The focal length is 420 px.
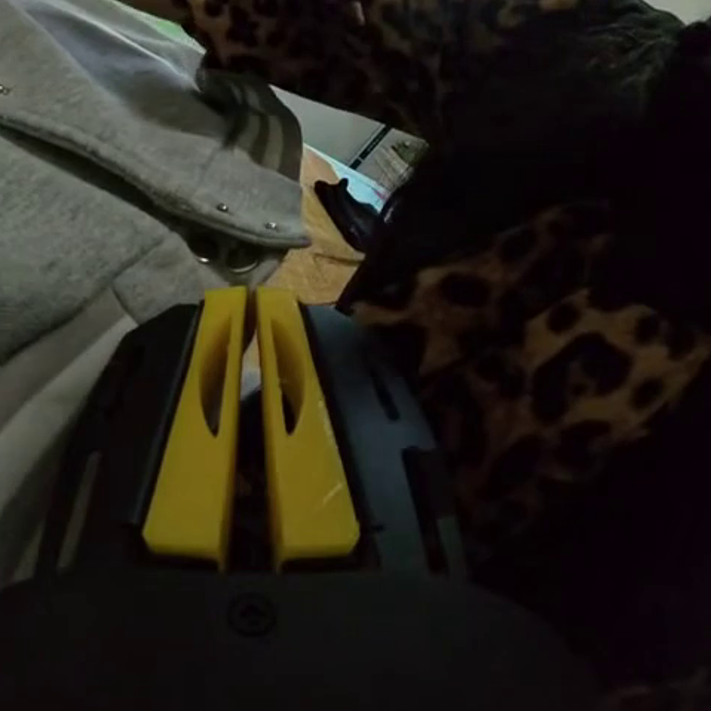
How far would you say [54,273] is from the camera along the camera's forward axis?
106mm

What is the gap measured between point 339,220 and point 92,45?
1.098 meters

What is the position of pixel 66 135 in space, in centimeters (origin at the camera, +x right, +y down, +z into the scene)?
(-13.0, -10.2, 14.2)

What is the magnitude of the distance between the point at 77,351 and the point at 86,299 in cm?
1.9

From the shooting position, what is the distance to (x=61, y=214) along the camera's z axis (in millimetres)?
120

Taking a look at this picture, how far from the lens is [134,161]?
0.160 m

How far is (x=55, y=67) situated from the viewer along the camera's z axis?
16.1 centimetres

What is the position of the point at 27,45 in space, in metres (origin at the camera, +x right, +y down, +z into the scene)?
(-0.194, -0.195, 0.155)

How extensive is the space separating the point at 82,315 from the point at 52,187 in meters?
0.060

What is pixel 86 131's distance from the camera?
15.2 centimetres

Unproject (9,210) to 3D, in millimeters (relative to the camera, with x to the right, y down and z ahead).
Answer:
(-120, -50, 105)

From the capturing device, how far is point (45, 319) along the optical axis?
102mm

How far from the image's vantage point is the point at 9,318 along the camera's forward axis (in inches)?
3.56

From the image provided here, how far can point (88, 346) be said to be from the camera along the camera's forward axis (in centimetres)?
11.4

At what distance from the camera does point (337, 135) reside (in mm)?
2903
